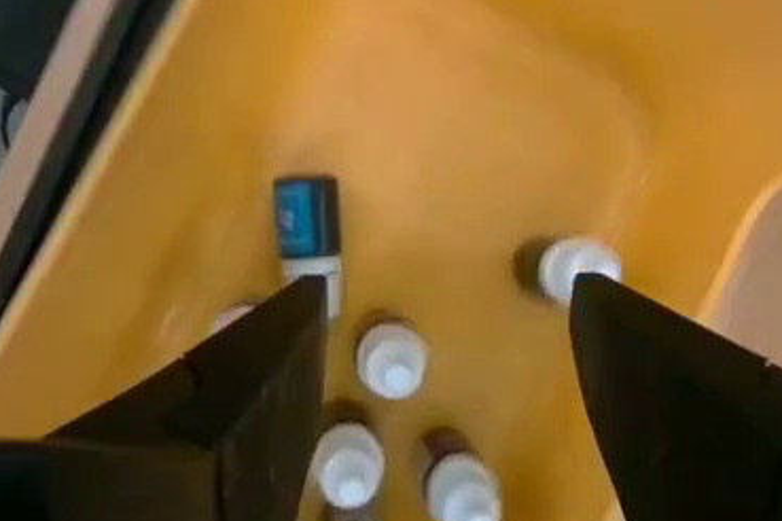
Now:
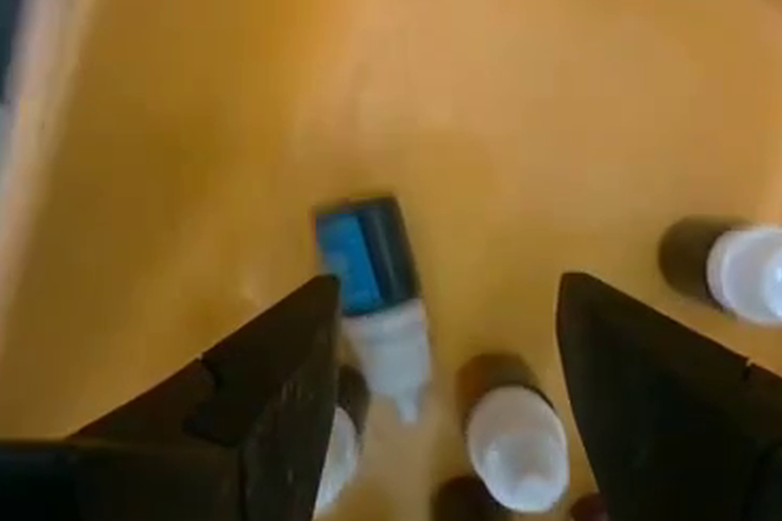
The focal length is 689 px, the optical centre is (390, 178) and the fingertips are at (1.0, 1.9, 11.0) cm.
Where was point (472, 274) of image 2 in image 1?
[381, 248]
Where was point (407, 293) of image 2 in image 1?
[332, 250]
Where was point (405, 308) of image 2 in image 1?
[328, 260]
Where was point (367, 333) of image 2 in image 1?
[297, 271]
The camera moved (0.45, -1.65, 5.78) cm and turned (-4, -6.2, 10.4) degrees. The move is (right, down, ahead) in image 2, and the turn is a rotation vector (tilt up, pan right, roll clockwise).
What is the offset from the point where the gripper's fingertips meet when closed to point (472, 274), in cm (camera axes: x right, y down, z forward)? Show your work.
Same point in image 1: (381, 248)
Lens distortion: small
Without the rotation = (381, 248) rotated by (4, 6.2, -10.4) degrees = (464, 194)
Disparity in y = 194 - 274 = -80 px
Pixels from centre = 194 - 178 = 16 px
Depth = (focal length * move down - pixels from centre * move ahead) / disparity = (689 * (-1.65) - 16 * 5.78) / (-80) = (-1136.85 - 92.48) / (-80) = -1229.33 / (-80) = 15.4 cm
Right of the camera = (x - centre x) * depth / focal length = (472 - 390) * 15.4 / 689 = 1.8 cm
Down from the camera = (y - centre y) * depth / focal length = (274 - 178) * 15.4 / 689 = 2.1 cm
Offset = (right, down, depth) - fingertips = (1.8, 2.1, 15.4) - (1.0, 1.9, 11.0) = (0.8, 0.2, 4.4) cm
Between the fingers? no
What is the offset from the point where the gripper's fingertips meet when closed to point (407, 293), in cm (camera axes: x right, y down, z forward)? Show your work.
Same point in image 1: (332, 250)
Lens distortion: small
Without the rotation = (332, 250) rotated by (4, 6.2, -10.4) degrees = (416, 204)
Disparity in y = 204 - 293 = -89 px
Pixels from centre = 204 - 178 = 26 px
Depth = (focal length * move down - pixels from centre * move ahead) / disparity = (689 * (-1.65) - 26 * 5.78) / (-89) = (-1136.85 - 150.28) / (-89) = -1287.13 / (-89) = 14.5 cm
Right of the camera = (x - centre x) * depth / focal length = (407 - 390) * 14.5 / 689 = 0.4 cm
Down from the camera = (y - centre y) * depth / focal length = (293 - 178) * 14.5 / 689 = 2.4 cm
Offset = (right, down, depth) - fingertips = (0.4, 2.4, 14.5) - (1.0, 1.9, 11.0) = (-0.6, 0.5, 3.5) cm
Between the fingers? no
